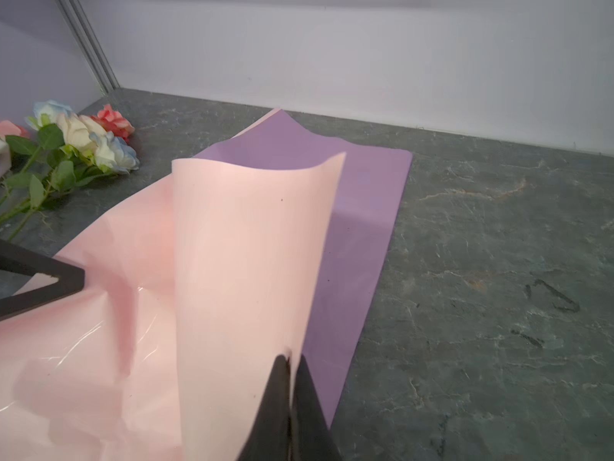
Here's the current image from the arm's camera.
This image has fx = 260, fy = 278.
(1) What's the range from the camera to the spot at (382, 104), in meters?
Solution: 0.513 meters
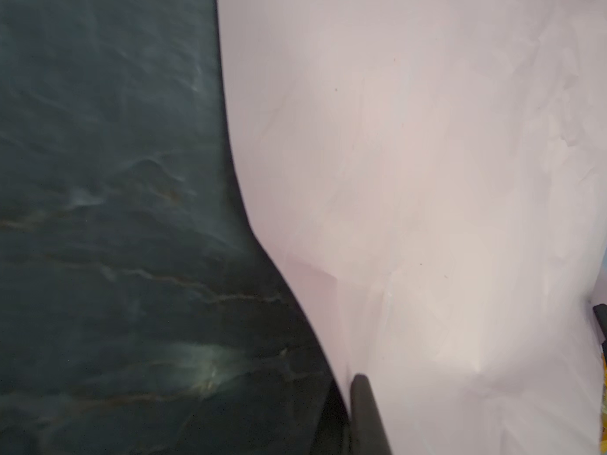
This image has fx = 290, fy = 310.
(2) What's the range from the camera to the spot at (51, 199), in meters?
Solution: 0.065 meters
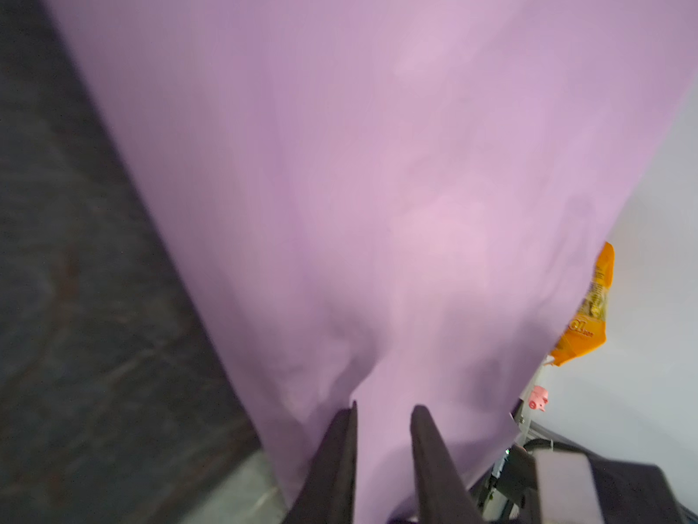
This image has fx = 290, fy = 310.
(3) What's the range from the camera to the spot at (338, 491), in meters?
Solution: 0.064 meters
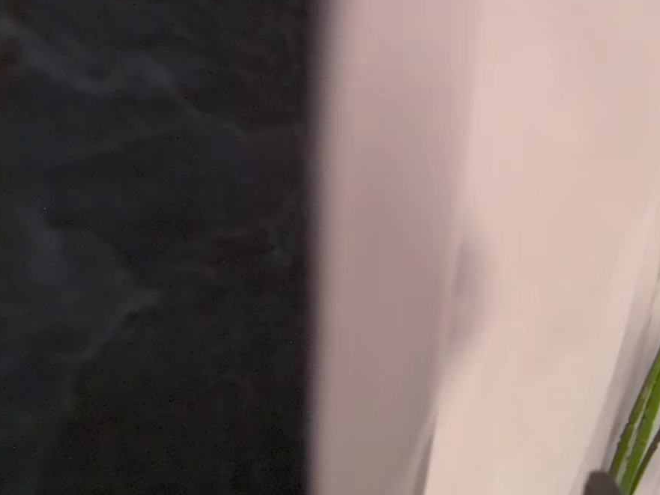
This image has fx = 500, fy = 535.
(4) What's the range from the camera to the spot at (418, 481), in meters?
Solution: 0.107 meters
